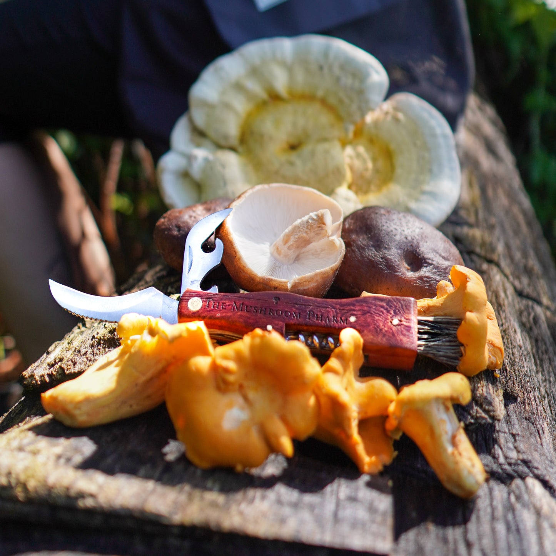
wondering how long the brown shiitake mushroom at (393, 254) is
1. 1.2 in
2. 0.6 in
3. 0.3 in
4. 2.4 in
4. 2.4 in
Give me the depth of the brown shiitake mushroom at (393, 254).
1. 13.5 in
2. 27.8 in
1. 13.5 in
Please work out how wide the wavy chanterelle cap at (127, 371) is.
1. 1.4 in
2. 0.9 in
1. 1.4 in
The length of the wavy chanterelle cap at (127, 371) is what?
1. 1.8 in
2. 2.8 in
2. 2.8 in
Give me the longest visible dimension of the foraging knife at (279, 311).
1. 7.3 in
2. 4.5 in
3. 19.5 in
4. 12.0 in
1. 7.3 in
